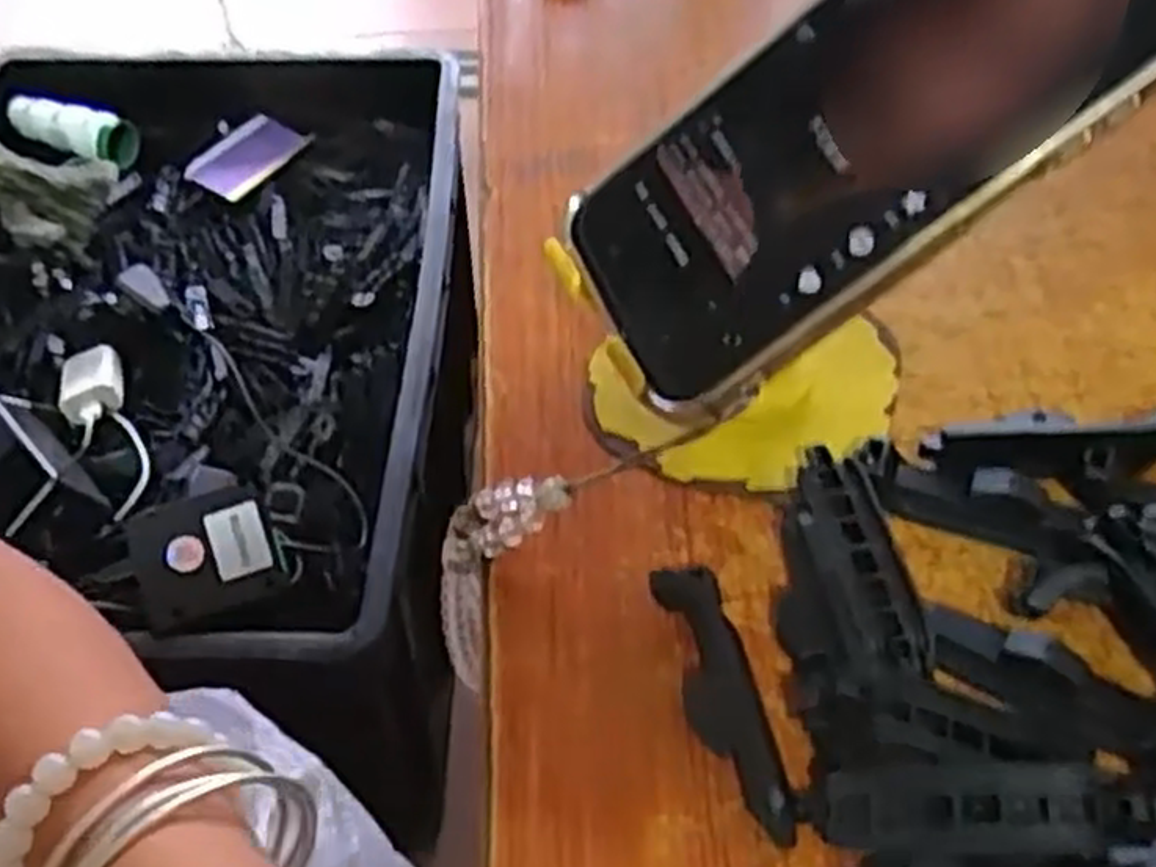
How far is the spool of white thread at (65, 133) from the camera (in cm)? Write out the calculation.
Opposite edges: (5, 111), (139, 148)
Physical size ≈ 11.8 cm
Apparent size = √((139 − 5)² + (148 − 111)²) = 139 px
Focal length ≈ 1130 px
Depth = focal length × physical size ÷ apparent size = 1130 × 11.8 ÷ 139 = 95.9 cm
